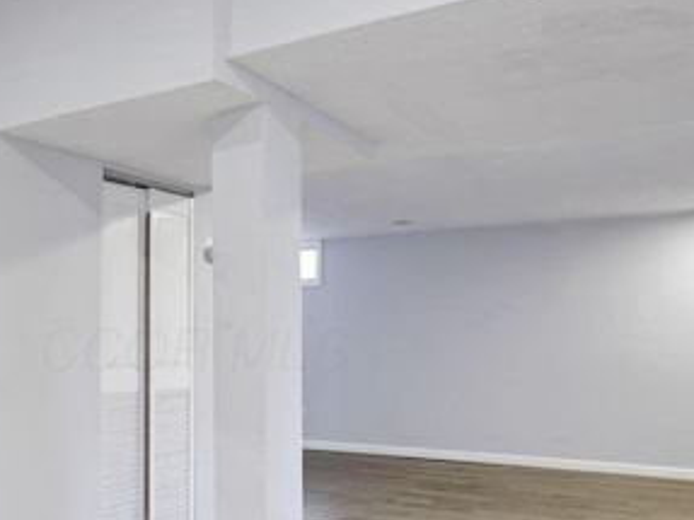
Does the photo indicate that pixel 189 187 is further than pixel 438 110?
Yes

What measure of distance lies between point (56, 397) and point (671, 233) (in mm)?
6002

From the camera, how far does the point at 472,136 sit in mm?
3508

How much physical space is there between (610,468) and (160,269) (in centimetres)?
524

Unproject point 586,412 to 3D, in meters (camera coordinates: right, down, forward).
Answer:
(2.15, 1.44, 7.53)

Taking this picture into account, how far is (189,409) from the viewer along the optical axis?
12.6 ft

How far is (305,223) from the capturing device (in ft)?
24.7

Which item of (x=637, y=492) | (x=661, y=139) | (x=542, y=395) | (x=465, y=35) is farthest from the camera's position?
(x=542, y=395)

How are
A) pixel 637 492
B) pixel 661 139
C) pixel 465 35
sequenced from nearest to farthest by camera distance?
pixel 465 35, pixel 661 139, pixel 637 492

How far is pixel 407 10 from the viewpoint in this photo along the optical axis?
223 centimetres

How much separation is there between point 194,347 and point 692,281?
199 inches

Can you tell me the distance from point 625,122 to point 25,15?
7.80ft

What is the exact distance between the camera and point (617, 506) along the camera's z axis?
5962mm

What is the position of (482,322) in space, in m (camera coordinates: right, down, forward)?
(1.29, 0.65, 7.99)

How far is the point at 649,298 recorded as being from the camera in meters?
7.43

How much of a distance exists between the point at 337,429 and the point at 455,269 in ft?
7.03

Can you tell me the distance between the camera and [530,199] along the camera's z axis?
21.6 feet

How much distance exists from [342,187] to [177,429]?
2.62 m

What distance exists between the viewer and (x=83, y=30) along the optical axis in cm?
265

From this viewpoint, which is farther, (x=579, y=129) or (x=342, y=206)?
(x=342, y=206)

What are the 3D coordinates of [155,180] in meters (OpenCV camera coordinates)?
(-0.95, -0.40, 3.73)

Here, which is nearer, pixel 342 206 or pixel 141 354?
pixel 141 354

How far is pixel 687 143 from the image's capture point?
4.95 meters
